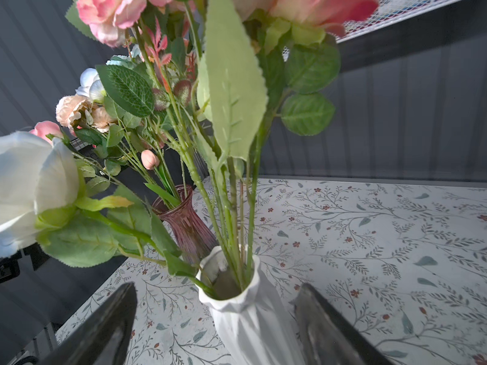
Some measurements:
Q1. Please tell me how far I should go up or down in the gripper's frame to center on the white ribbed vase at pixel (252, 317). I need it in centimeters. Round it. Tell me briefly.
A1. Go 11 cm down.

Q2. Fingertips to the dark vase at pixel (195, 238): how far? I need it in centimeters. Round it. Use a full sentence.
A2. The gap from the gripper tips to the dark vase at pixel (195, 238) is around 37 cm.

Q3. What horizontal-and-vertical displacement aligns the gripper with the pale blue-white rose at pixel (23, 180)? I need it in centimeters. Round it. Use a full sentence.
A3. The planar move that aligns the end effector with the pale blue-white rose at pixel (23, 180) is 11 cm left and 3 cm up.

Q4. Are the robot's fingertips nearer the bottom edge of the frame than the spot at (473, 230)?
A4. Yes.

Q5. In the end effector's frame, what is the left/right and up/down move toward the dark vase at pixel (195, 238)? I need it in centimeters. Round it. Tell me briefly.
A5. Shift 4 cm left and 23 cm down.

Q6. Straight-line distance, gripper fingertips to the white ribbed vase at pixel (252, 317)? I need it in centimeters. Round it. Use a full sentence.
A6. The gap between the jaw tips and the white ribbed vase at pixel (252, 317) is about 13 cm.

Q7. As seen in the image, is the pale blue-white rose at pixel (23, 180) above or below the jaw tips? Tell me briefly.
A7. In the image, the pale blue-white rose at pixel (23, 180) is above the jaw tips.

